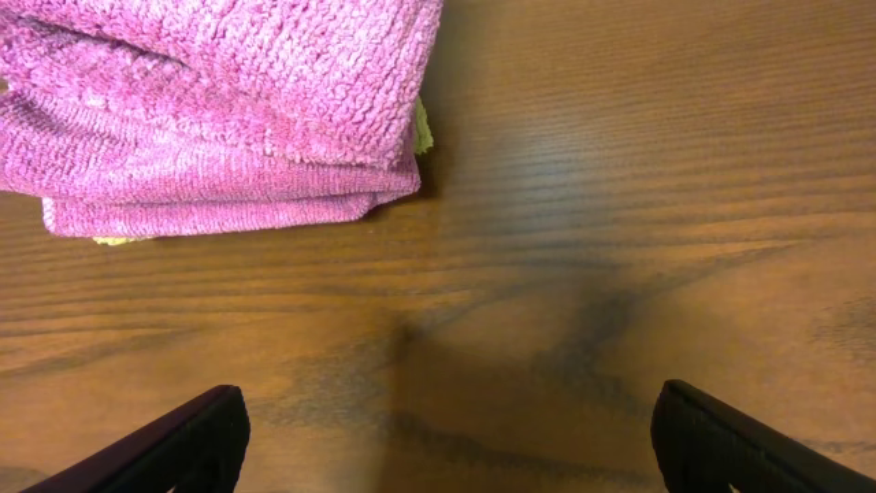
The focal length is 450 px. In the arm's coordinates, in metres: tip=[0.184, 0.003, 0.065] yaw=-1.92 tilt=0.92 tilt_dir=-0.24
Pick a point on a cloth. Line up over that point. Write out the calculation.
Cloth: at (208, 117)
Where the gripper would land: (466, 430)
Gap right in the picture ≈ -0.071 m
Gap up in the picture ≈ 0.084 m
Picture right, in the arm's axes = (cos(yaw), sin(yaw)) = (cos(-1.92), sin(-1.92)) = (-0.342, -0.940)
Picture up, in the arm's axes = (-sin(yaw), cos(yaw)) = (0.940, -0.342)
Move = gap right · picture right + gap up · picture up = -0.071 · (-0.342, -0.940) + 0.084 · (0.940, -0.342) = (0.103, 0.038) m
New position = tip + move = (0.184, 0.003) + (0.103, 0.038) = (0.287, 0.041) m
Distance to move = √(0.103² + 0.038²) = 0.110 m
Lined up already (within 0.02 m)? 0.110 ≥ 0.02, so no
